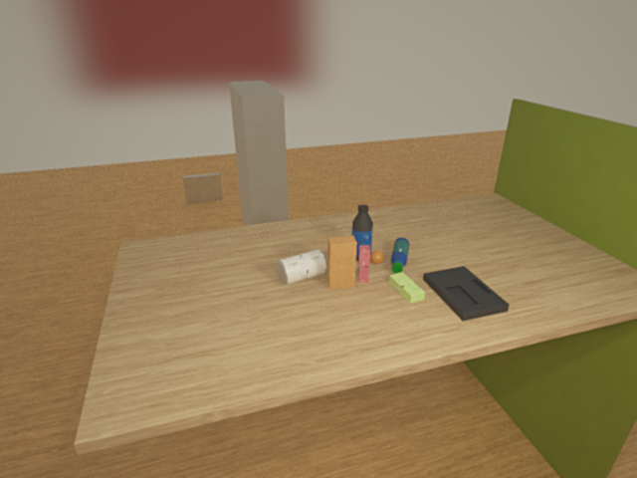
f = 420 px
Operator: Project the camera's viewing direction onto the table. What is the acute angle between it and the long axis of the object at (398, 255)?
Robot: 15°
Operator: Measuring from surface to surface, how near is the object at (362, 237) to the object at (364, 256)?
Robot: 3in
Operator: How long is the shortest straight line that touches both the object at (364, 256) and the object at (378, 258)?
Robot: 2in
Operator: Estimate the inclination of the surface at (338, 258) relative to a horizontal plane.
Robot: 90°
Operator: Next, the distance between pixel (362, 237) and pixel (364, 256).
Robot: 4in
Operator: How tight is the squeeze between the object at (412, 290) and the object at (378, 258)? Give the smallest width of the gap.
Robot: 3in
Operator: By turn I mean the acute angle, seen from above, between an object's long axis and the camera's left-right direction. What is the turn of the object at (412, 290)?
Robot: 67°
